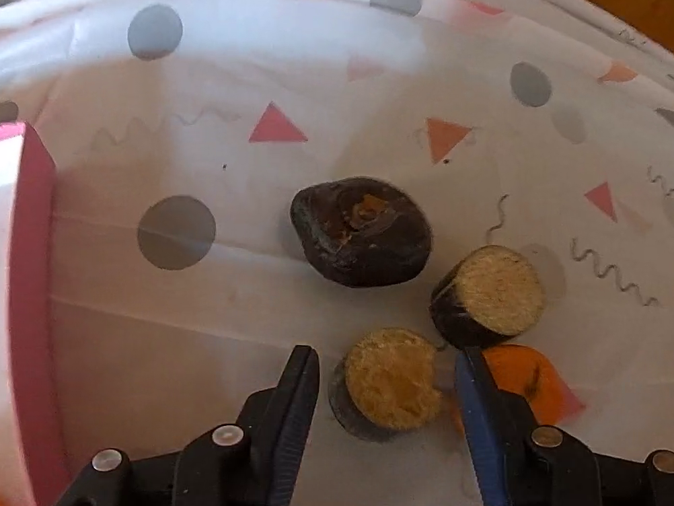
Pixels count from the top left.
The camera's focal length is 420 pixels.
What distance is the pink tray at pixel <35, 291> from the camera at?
10.4 cm
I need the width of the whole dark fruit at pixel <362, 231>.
4.4 cm
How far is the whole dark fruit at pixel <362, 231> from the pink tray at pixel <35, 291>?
11.9 cm
